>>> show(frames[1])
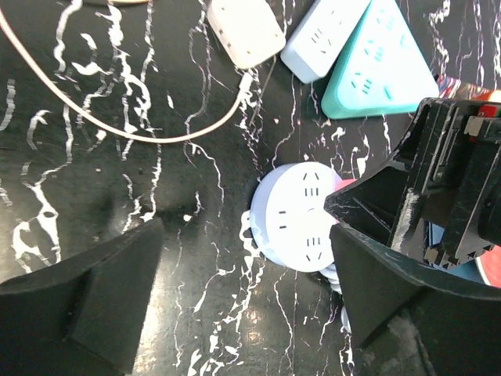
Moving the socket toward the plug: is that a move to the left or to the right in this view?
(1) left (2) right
(1)
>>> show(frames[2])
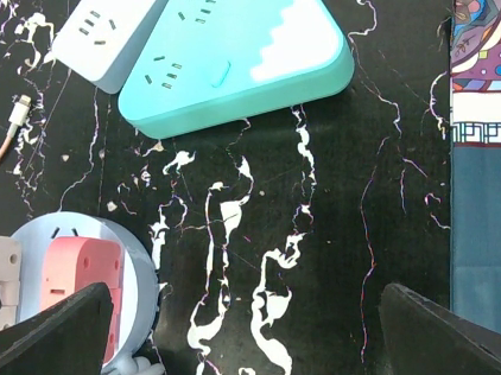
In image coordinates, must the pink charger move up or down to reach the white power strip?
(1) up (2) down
(1)
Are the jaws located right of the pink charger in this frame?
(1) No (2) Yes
(2)
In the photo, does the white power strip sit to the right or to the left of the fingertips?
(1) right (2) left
(2)
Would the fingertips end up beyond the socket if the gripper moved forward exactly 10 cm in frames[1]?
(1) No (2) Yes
(1)
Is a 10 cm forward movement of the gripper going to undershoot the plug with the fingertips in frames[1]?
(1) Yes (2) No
(1)
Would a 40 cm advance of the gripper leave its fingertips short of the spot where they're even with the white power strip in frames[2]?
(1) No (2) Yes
(1)
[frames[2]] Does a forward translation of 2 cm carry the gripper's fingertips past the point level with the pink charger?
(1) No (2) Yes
(1)
